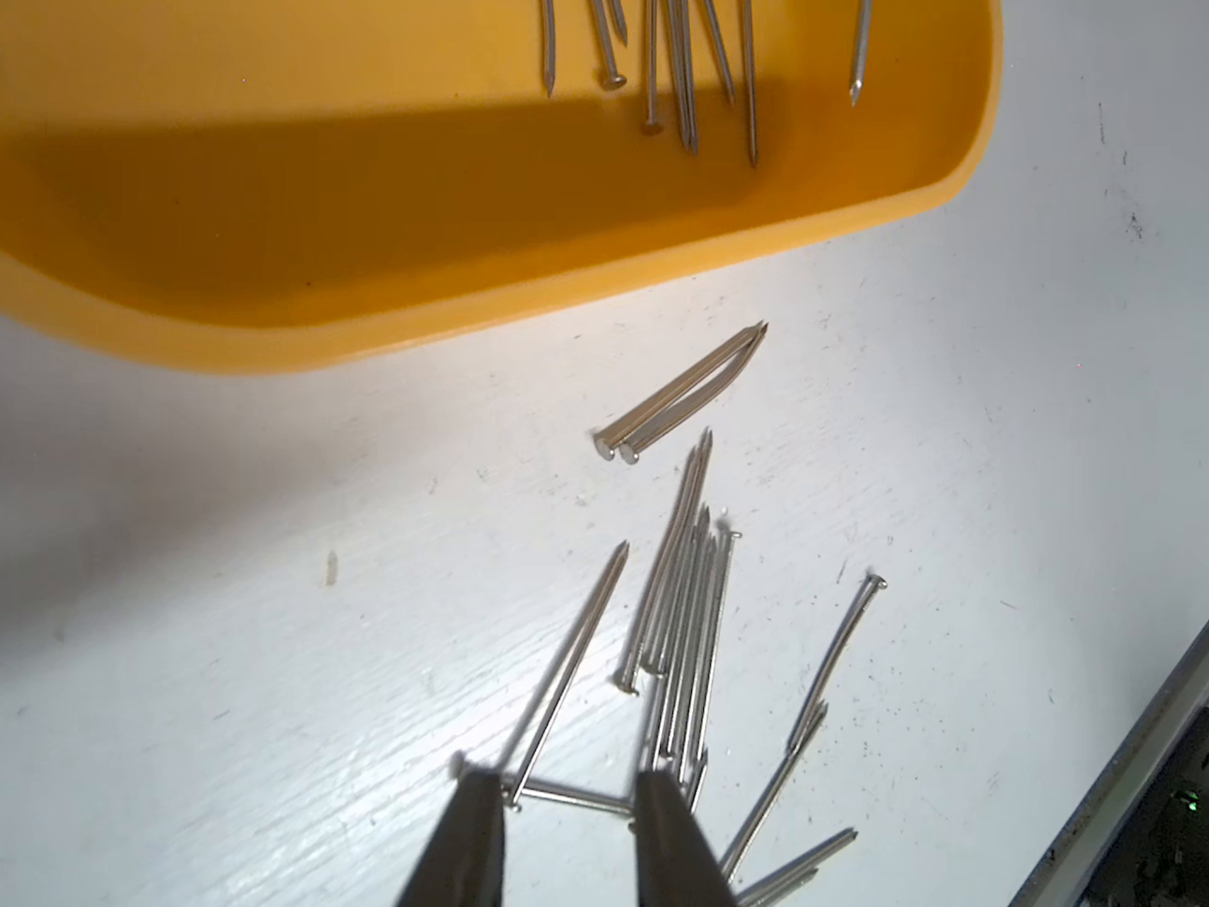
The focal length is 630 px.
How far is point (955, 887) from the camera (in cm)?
29.2
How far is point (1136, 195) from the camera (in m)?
0.380
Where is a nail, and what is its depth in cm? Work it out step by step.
Position in the image: (870, 583)
Opposite edges: (787, 743), (878, 576)
Span in the image = √((878 − 787)² + (743 − 576)²) = 190 px
Actual span ≈ 7.2 cm
Depth = focal length × actual span / span in the image = 630 × 7.2 / 190 = 23.9 cm
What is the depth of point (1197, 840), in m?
0.382
